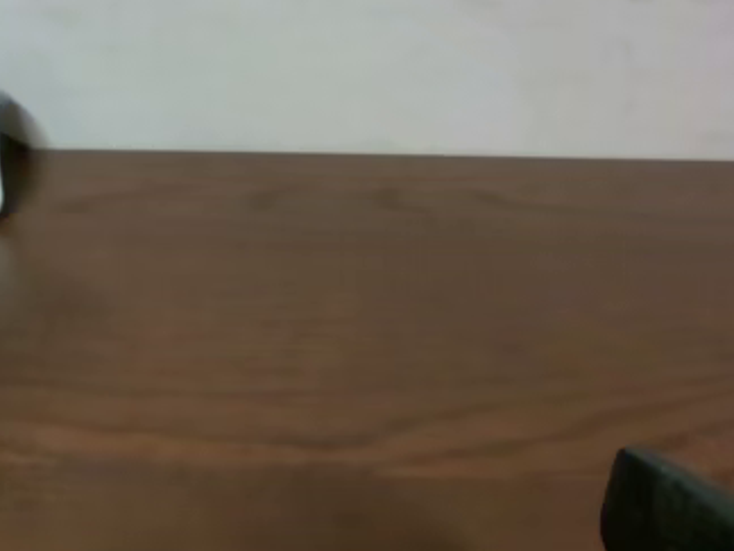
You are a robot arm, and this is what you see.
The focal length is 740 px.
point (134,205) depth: 50.2 cm
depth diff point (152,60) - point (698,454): 18.0 cm
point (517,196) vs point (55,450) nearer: Point (55,450)
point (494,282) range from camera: 46.0 cm
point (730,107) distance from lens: 61.3 cm
